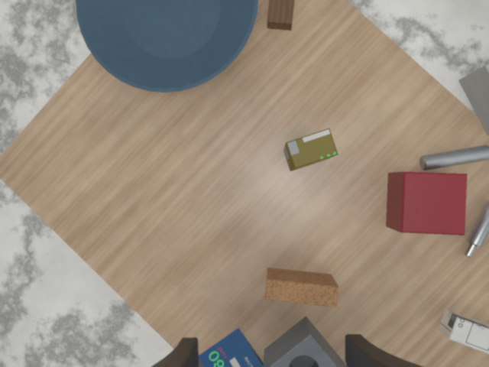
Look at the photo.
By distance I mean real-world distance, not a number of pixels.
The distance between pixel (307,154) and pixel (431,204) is 3.9 inches.
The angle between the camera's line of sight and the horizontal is 86°.
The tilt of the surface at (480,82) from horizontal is 90°.
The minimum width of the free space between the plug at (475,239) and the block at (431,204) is 0.7 inches.
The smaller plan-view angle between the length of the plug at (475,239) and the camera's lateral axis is 63°.
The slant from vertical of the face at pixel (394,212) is 0°.
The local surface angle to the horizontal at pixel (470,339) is 0°.
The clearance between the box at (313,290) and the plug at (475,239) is 4.1 inches.
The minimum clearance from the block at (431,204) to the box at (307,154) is 2.0 inches.
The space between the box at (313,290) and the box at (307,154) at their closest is 3.2 inches.
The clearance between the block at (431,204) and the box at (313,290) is 2.3 inches.
